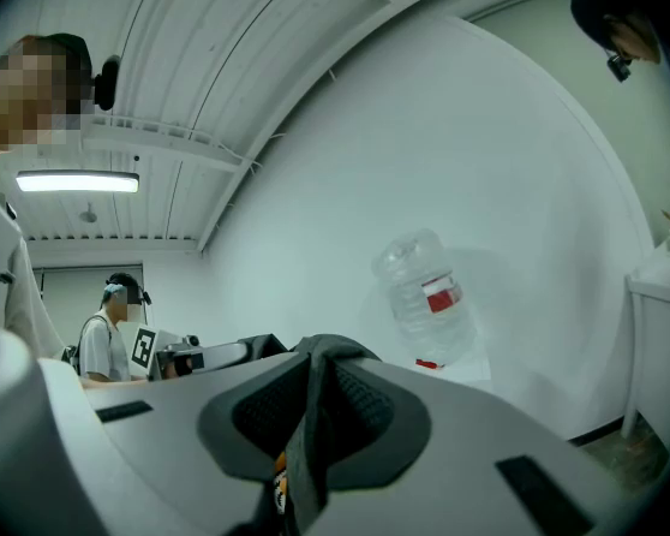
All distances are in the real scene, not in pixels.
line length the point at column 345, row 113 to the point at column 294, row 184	64 cm
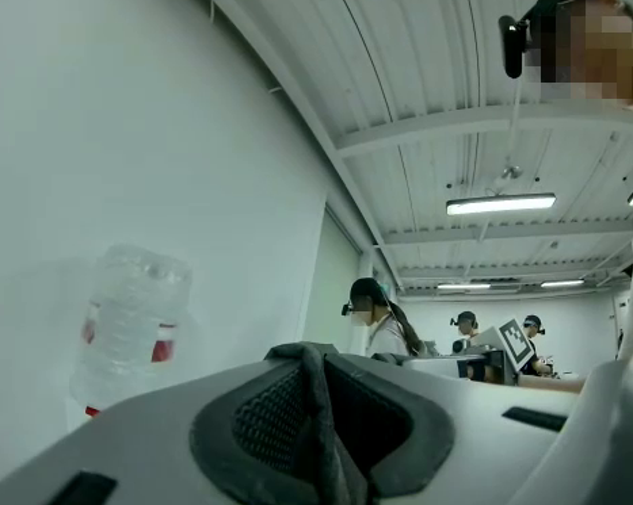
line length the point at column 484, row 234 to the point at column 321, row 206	249 cm
